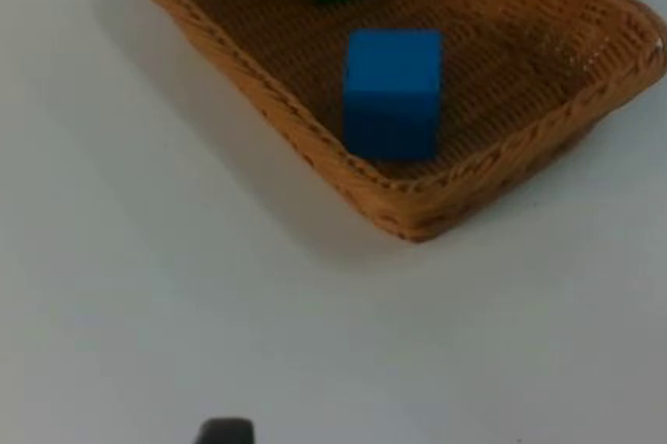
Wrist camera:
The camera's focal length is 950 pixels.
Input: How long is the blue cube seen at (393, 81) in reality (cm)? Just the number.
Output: 6.9
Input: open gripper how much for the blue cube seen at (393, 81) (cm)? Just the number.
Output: 4.8
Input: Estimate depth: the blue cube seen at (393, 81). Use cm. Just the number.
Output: 48.3
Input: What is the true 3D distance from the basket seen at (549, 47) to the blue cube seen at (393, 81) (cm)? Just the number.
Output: 12.0
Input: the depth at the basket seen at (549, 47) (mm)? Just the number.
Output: 549
